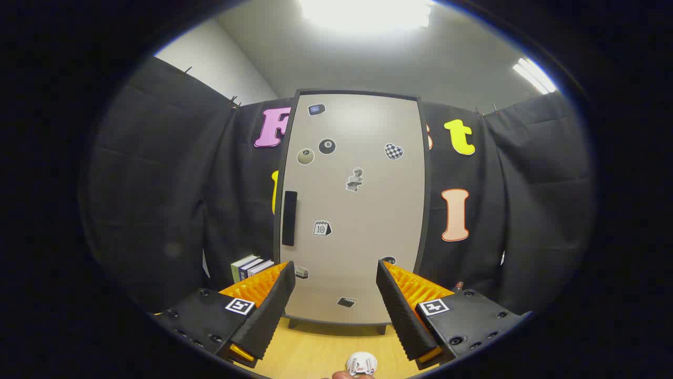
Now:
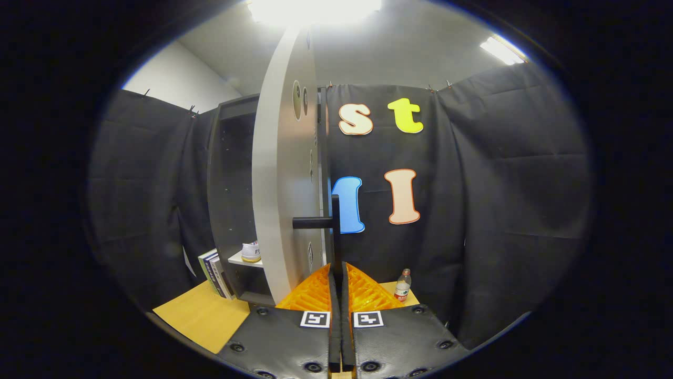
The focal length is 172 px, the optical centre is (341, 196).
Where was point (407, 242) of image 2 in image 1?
[453, 260]
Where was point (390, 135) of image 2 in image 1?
[447, 155]
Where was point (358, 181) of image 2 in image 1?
hidden
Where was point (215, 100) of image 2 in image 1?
[255, 96]
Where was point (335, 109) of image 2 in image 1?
hidden
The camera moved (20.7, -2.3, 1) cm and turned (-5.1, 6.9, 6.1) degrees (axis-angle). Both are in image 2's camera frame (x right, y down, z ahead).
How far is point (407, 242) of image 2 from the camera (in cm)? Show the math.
In image 1: (453, 260)
Lens distortion: too large to triangulate
Estimated depth ~ 82.5 cm
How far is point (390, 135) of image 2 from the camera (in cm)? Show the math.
In image 1: (447, 155)
Lens distortion: too large to triangulate
Estimated depth ~ 85.4 cm
